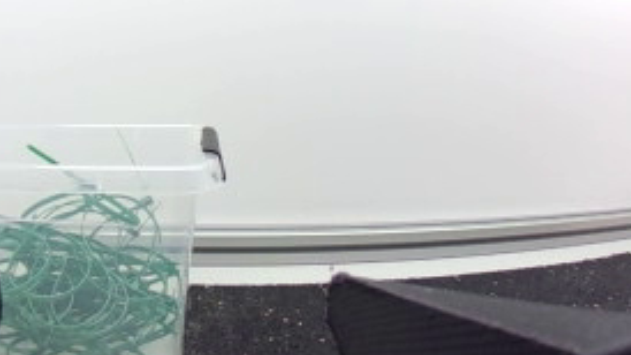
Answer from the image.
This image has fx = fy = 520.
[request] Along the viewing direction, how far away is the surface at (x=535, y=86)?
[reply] About 27.5 inches
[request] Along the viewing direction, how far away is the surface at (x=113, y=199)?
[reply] About 11.6 inches
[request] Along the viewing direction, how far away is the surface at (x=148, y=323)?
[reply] About 13.3 inches
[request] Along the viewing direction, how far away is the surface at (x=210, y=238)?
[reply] About 23.4 inches
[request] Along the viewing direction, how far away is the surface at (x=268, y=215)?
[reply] About 25.5 inches
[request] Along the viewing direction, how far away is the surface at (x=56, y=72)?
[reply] About 21.6 inches
